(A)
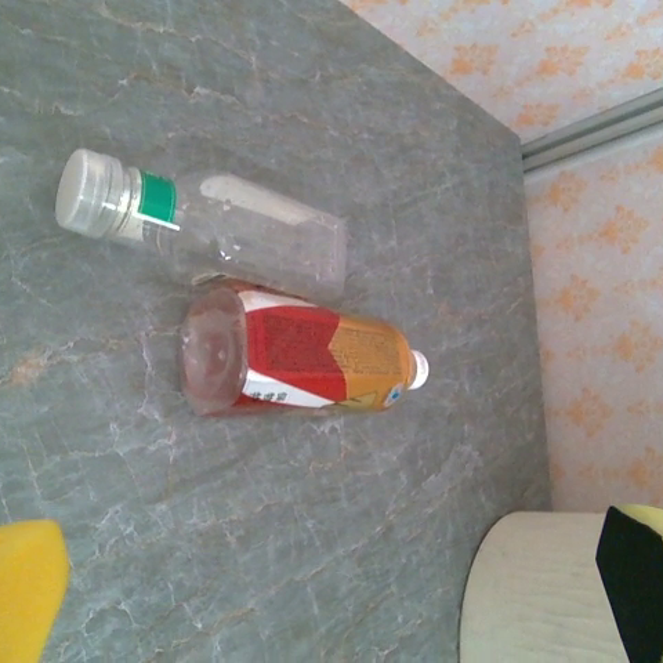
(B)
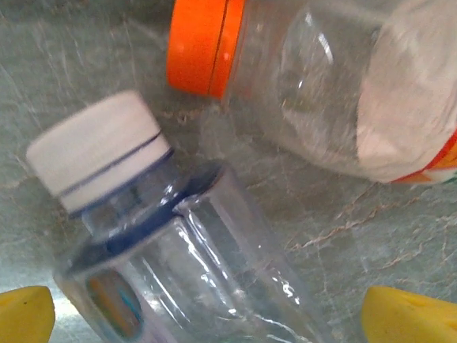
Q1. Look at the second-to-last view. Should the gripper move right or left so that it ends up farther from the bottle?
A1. Right.

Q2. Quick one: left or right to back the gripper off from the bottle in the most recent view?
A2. Left.

